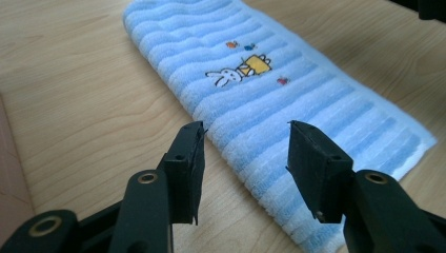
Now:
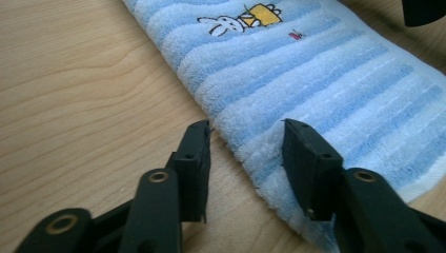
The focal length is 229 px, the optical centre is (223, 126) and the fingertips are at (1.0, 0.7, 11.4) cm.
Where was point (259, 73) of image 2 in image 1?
[254, 114]
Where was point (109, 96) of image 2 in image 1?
[143, 137]
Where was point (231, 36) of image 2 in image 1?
[232, 85]
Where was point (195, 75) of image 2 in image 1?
[206, 119]
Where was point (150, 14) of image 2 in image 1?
[170, 72]
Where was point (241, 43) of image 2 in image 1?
[240, 91]
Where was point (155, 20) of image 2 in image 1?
[173, 77]
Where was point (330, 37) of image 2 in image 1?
[309, 81]
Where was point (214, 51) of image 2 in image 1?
[219, 99]
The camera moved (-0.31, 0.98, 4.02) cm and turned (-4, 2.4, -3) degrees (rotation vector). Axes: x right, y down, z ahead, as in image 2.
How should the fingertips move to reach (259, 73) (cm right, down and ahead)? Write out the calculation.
Same point in image 1: (254, 114)
Lens distortion: small
Corrected for the turn = (254, 114) rotated by (4, -2.4, 3) degrees = (245, 99)
Parallax in y = 99 - 73 = 26 px
Pixels from centre = 99 - 126 = -27 px
Depth = (focal length * move down - pixels from centre * move ahead) / parallax = (229 * 0.98 - (-27) * 4.02) / 26 = (224.42 - (-108.54)) / 26 = 332.96 / 26 = 12.8 cm
Right of the camera = (x - centre x) * depth / focal length = (259 - 223) * 12.8 / 229 = 2.0 cm
Down from the camera = (y - centre y) * depth / focal length = (73 - 126) * 12.8 / 229 = -3.0 cm
From the fingertips = (right, down, depth) - fingertips = (2.0, -3.0, 12.8) - (1.0, 0.7, 11.4) = (1.0, -3.7, 1.4) cm
Between the fingers? no
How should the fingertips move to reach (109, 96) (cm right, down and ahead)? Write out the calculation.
Same point in image 1: (143, 137)
Lens distortion: small
Corrected for the turn = (143, 137) rotated by (4, -2.4, 3) degrees = (132, 117)
Parallax in x = 132 - 109 = 23 px
Pixels from centre = 132 - 223 = -91 px
Depth = (focal length * move right - pixels from centre * move ahead) / parallax = (229 * (-0.31) - (-91) * 4.02) / 23 = (-70.99 - (-365.82)) / 23 = 294.83 / 23 = 12.8 cm
Right of the camera = (x - centre x) * depth / focal length = (109 - 223) * 12.8 / 229 = -6.4 cm
Down from the camera = (y - centre y) * depth / focal length = (96 - 126) * 12.8 / 229 = -1.7 cm
From the fingertips = (right, down, depth) - fingertips = (-6.4, -1.7, 12.8) - (1.0, 0.7, 11.4) = (-7.4, -2.4, 1.4) cm
Between the fingers? no
